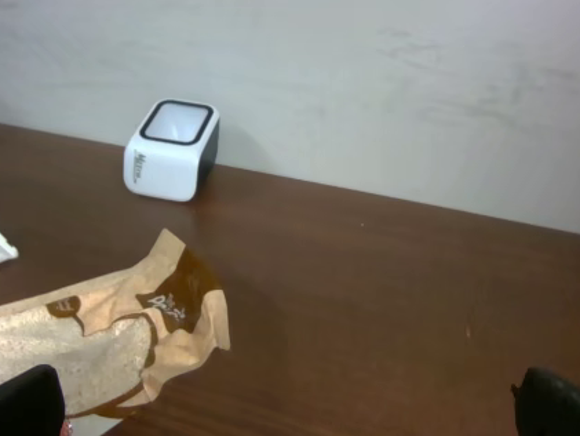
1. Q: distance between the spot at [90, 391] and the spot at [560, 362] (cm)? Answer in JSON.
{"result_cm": 36.1}
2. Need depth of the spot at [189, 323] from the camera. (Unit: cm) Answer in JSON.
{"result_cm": 32.1}
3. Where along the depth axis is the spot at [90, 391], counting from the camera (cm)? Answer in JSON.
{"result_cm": 26.5}
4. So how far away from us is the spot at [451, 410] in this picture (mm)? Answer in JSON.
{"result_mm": 310}
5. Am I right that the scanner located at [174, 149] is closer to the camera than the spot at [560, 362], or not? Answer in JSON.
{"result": false}
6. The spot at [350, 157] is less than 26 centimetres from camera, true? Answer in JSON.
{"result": false}
